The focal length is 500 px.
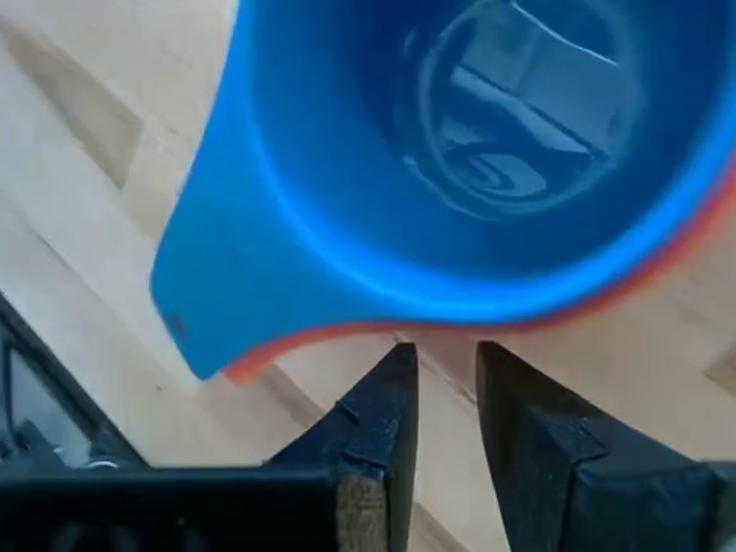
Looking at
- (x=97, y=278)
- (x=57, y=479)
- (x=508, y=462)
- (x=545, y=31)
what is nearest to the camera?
(x=57, y=479)

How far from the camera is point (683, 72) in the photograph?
97 mm

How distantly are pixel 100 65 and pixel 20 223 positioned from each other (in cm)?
9.7

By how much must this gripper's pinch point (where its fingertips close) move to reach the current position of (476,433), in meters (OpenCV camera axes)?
(0.013, 0.027, 0.035)

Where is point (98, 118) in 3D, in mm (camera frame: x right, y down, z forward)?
(-106, -62, 204)

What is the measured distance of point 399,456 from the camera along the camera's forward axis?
64 mm

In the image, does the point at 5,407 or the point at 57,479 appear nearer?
the point at 57,479

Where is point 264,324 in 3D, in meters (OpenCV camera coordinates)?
(-0.020, 0.009, 0.098)

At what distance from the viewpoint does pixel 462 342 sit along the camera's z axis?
0.460ft

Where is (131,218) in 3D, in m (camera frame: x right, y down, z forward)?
(-0.094, -0.023, 0.204)

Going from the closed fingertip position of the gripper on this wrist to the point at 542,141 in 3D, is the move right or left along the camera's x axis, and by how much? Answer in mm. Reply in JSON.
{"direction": "right", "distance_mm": 22}

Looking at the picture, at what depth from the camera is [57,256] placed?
0.236 m

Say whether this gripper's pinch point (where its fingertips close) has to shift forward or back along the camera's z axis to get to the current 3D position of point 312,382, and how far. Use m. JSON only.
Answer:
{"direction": "forward", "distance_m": 0.064}

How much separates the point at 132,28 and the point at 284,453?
181mm

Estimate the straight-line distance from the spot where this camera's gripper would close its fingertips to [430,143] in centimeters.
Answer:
5.4

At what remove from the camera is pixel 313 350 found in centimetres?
16.9

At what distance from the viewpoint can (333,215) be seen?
9.0cm

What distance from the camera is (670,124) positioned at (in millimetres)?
100

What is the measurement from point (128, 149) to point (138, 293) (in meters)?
0.057

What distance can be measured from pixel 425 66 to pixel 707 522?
112 mm

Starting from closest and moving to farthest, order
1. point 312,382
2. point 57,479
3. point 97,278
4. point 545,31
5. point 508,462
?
point 57,479 → point 508,462 → point 545,31 → point 312,382 → point 97,278

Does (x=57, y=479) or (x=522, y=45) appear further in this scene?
(x=522, y=45)

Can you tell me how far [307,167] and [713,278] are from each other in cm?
9.2

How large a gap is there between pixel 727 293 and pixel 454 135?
0.237ft

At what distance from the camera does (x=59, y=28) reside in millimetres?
206

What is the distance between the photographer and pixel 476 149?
120 millimetres

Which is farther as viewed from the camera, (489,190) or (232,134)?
(489,190)
